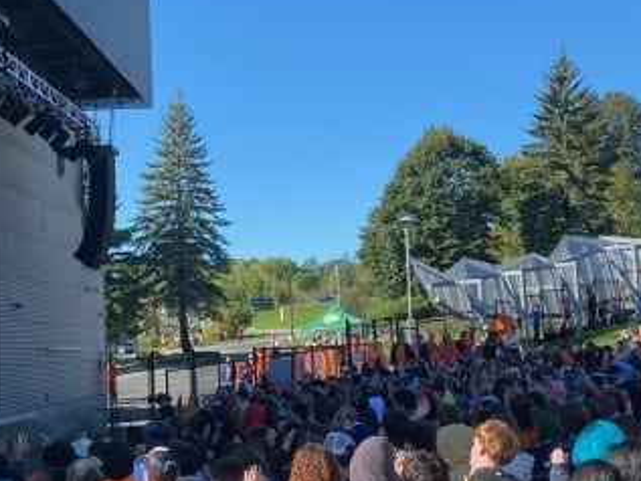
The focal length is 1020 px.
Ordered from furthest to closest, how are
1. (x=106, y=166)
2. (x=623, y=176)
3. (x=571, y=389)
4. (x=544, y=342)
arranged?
(x=623, y=176), (x=544, y=342), (x=106, y=166), (x=571, y=389)

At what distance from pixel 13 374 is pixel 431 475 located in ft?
46.3

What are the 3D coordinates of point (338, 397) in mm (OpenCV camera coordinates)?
(241, 2058, 13390)

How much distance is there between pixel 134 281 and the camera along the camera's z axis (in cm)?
5062

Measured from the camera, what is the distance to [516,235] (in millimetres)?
55388

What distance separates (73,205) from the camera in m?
22.2

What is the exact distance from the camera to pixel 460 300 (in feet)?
112

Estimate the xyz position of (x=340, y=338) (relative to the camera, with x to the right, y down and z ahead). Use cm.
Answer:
(73, 350, 3641)

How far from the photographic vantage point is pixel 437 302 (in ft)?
117

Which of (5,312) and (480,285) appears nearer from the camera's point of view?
(5,312)

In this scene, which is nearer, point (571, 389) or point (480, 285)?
point (571, 389)

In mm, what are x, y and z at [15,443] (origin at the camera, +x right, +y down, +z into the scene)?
(-2670, 1780, 8968)

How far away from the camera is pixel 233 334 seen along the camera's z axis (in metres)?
74.6

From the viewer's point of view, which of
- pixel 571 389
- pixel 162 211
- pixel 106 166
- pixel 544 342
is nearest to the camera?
pixel 571 389

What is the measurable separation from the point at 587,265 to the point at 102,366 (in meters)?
19.4

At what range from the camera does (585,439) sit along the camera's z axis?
6.12m

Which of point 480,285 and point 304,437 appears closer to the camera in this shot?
point 304,437

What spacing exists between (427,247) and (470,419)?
47.9 metres

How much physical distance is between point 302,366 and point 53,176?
7474 millimetres

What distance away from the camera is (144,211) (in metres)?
51.8

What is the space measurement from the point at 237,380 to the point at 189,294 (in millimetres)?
28110

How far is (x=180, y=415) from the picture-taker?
38.0ft

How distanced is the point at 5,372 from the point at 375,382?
20.9ft
